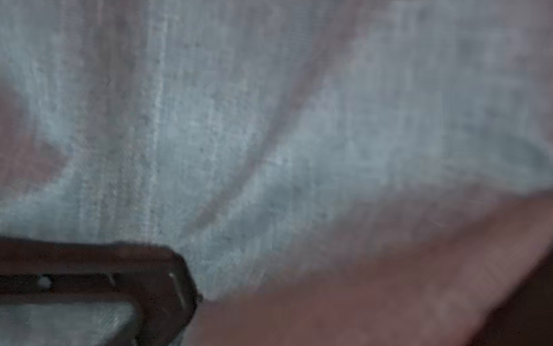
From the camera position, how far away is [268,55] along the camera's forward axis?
89mm

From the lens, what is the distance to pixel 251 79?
9.0cm

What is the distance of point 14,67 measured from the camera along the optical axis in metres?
0.097

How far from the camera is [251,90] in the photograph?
0.090 m

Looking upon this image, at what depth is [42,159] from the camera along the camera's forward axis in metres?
0.096

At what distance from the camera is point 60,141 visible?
9.6 cm

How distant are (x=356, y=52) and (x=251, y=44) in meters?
0.021

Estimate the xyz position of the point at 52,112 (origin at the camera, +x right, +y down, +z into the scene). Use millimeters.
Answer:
(-47, -11, 96)

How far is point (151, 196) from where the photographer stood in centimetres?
10.1

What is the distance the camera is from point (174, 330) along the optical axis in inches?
4.15

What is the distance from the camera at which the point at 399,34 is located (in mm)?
79

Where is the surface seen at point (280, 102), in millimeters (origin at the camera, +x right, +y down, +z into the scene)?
(1, -12, 88)

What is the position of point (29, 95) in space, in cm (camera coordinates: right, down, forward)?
(-5.2, -1.4, 9.7)
